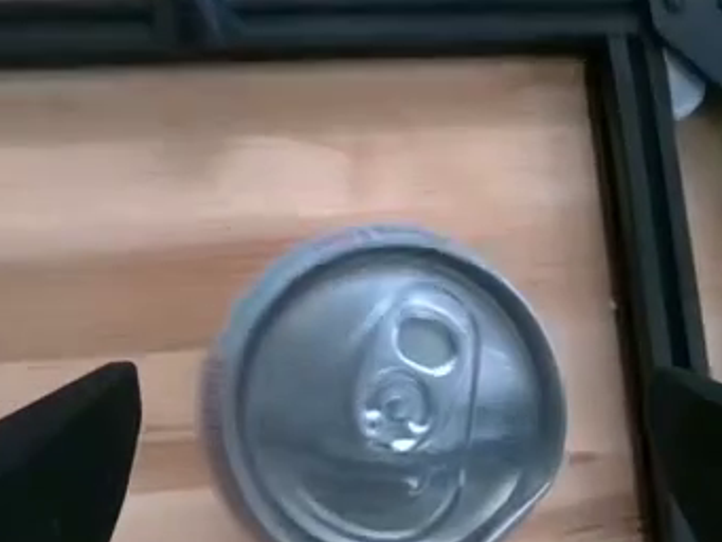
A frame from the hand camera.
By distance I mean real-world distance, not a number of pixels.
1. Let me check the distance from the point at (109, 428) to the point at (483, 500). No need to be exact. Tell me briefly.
Estimated: 6 centimeters.
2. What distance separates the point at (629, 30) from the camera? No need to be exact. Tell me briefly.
Roughly 24 centimeters.
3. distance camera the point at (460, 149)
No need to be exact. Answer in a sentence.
I'd say 24 centimeters.
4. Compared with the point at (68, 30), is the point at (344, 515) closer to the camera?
yes
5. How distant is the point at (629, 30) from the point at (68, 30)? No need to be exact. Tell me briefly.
Approximately 19 centimeters.
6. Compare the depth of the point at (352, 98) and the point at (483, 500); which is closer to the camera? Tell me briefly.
The point at (483, 500).
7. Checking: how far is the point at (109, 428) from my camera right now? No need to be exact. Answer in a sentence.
I'd estimate 9 centimeters.
